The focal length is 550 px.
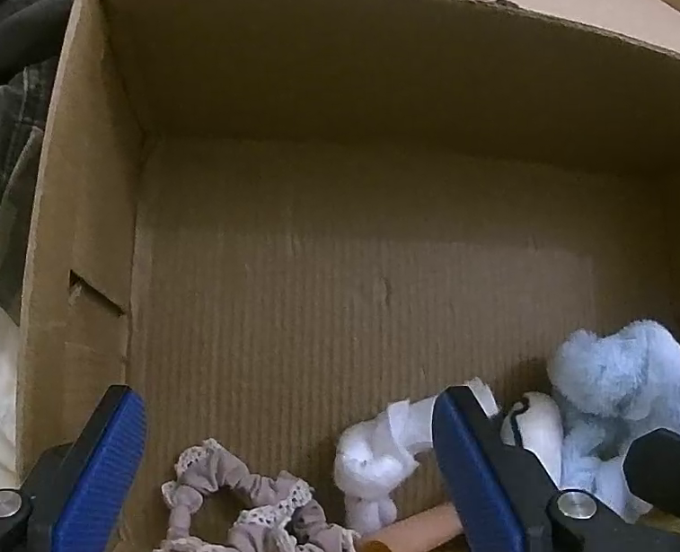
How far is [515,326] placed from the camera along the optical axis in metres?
0.241

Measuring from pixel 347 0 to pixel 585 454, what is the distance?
0.617 feet

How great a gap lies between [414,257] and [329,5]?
120 millimetres

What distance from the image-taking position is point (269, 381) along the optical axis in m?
0.216

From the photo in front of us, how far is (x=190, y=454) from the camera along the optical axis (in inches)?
7.86

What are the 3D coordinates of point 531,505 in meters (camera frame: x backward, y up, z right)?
(-0.080, -0.037, 0.031)

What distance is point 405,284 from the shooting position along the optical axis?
23.6 centimetres

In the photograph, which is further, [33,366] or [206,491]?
[206,491]

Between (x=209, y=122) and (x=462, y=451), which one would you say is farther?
(x=209, y=122)

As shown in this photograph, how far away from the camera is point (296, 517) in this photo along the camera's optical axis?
7.47 inches

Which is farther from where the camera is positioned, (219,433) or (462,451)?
(219,433)

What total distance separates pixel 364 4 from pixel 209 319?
13.4 cm

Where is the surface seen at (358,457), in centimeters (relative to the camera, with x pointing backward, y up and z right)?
(-19.2, -6.5, 0.8)

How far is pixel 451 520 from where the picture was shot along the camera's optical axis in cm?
19.6

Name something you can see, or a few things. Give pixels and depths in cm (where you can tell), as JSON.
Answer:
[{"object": "grey lace scrunchie", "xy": [250, 526]}, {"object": "white knotted sock", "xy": [385, 460], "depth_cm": 19.2}, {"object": "open cardboard box", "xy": [475, 61], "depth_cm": 17.7}, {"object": "light blue plush toy", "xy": [622, 389], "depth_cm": 19.0}, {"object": "small tan tube", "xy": [412, 543], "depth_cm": 18.1}]

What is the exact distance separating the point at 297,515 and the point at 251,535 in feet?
0.076

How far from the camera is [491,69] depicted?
181mm

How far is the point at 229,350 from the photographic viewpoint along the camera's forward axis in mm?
216
